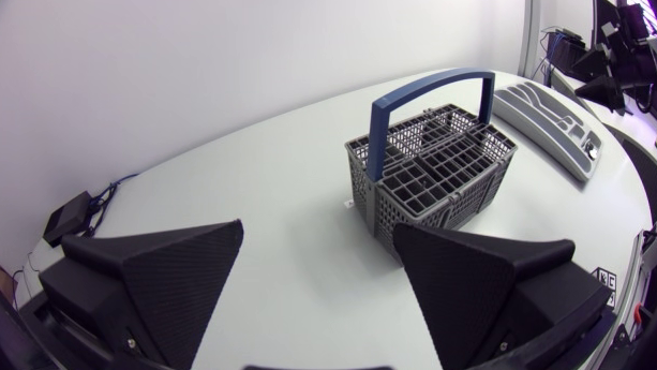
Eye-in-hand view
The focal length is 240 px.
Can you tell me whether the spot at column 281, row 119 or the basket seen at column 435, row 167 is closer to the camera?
the basket seen at column 435, row 167
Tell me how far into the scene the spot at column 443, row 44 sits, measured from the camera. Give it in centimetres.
73.6 cm
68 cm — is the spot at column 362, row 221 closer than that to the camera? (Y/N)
Y
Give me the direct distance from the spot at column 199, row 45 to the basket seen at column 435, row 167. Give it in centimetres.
56.3 cm
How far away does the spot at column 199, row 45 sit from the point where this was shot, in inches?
17.7 in
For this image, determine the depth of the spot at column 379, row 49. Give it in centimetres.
66.0 cm
